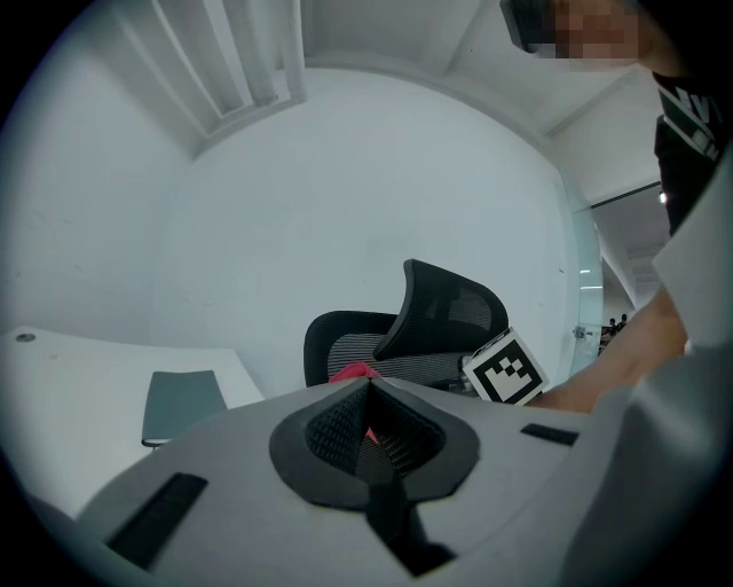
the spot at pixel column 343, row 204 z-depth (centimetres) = 62.3
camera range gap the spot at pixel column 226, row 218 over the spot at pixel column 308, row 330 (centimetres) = 32.4
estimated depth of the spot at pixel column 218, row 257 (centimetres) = 54.3
